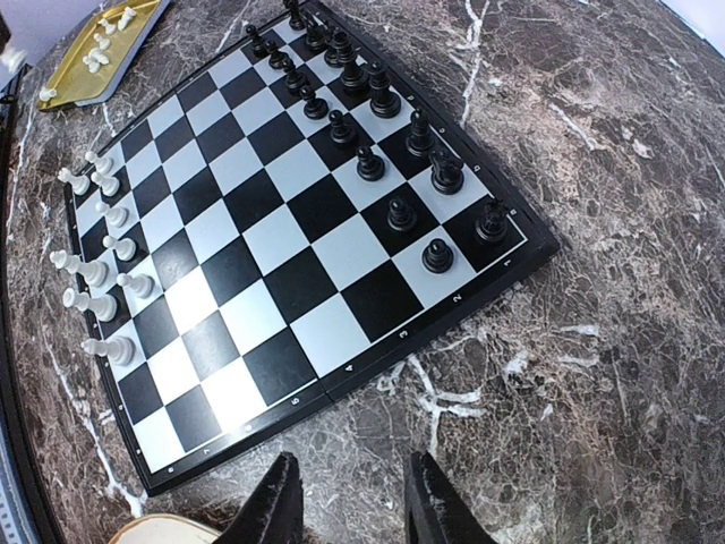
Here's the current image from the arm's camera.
closer to viewer the board seen at [283, 215] vs the spot at pixel [496, 247]:
spot at pixel [496, 247]
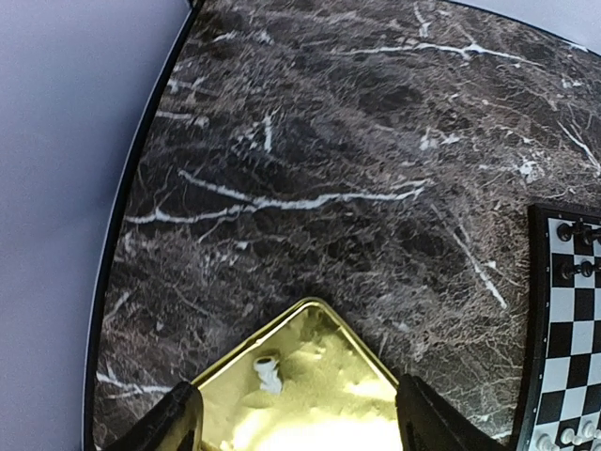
closer to viewer the spot at pixel [259, 63] vs the gold tray seen at [319, 413]:
gold tray seen at [319, 413]
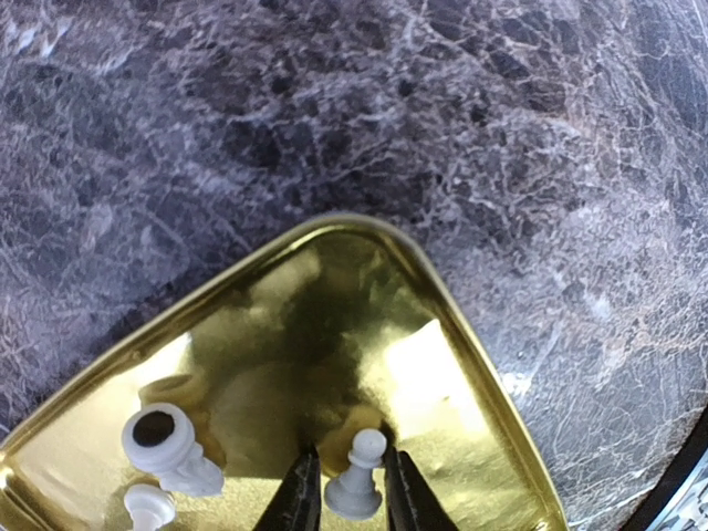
closer to viewer the spot at pixel [230, 104] vs the square gold metal tray seen at [464, 365]:
spot at pixel [230, 104]
